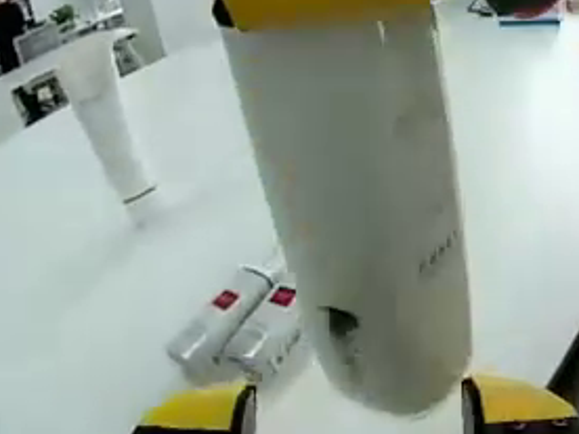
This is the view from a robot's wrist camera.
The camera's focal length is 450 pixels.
Please give distance of point (429, 418) from point (332, 344). (in centimeters) Digits only.
14.7
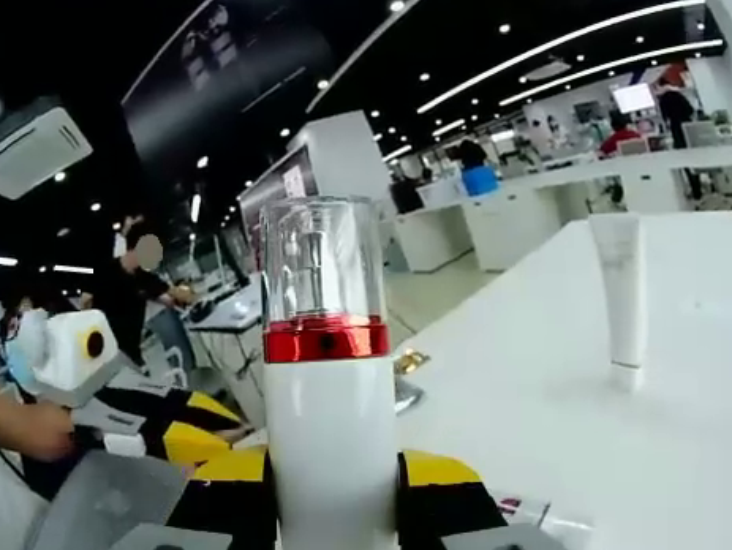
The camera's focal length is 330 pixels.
Please give distance of point (396, 155) from point (579, 101). (in centimeters) Digits only.
336.0
